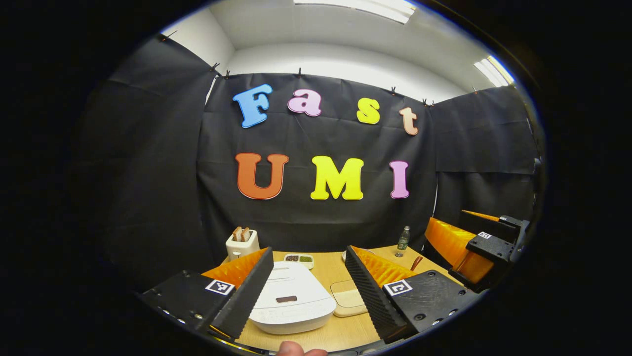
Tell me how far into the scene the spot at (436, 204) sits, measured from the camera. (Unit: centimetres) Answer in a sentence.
Along the camera's viewing axis, the spot at (436, 204) is 88.3 centimetres out.
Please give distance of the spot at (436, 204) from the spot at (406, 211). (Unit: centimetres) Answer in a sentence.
The distance of the spot at (436, 204) from the spot at (406, 211) is about 25.2 centimetres.
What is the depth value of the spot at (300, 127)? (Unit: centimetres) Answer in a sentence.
From the viewpoint of this photo, the spot at (300, 127) is 91.2 centimetres away.
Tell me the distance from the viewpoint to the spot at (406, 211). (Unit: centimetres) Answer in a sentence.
In this image, the depth of the spot at (406, 211) is roughly 95.0 centimetres.
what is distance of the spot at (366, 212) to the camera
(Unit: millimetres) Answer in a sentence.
From the lens, the spot at (366, 212) is about 949 millimetres away.
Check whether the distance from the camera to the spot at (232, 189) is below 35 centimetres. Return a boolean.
False
